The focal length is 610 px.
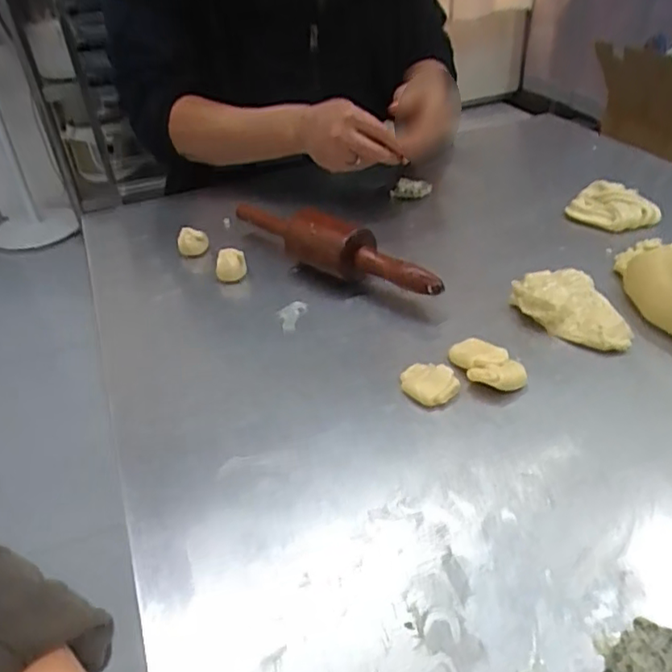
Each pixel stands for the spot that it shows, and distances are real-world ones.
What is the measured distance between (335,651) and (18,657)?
175mm

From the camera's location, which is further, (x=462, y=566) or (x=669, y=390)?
(x=669, y=390)

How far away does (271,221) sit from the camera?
731mm

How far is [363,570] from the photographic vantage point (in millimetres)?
390

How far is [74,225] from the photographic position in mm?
2239

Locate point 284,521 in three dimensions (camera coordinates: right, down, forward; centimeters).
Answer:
(-3.6, 12.9, 42.3)

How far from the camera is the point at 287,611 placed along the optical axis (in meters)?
0.369

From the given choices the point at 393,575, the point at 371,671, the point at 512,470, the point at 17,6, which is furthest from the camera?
the point at 17,6

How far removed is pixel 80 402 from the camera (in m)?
1.793

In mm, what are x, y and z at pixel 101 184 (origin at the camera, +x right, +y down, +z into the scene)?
(-869, -561, 2259)

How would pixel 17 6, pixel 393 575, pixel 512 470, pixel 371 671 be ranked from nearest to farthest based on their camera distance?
pixel 371 671 → pixel 393 575 → pixel 512 470 → pixel 17 6

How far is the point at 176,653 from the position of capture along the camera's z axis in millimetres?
348

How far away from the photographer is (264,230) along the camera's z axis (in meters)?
0.745

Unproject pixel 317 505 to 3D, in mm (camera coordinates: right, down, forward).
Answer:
(-13, 121, 433)

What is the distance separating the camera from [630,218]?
738 mm

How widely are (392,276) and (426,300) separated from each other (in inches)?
1.84

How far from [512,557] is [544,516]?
1.69 inches

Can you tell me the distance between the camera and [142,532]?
16.64 inches

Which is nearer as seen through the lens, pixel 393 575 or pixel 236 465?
pixel 393 575

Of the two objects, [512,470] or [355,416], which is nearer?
[512,470]

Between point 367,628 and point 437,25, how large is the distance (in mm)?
1233

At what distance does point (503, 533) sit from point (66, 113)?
2071 mm

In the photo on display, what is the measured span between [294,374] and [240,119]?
17.16 inches
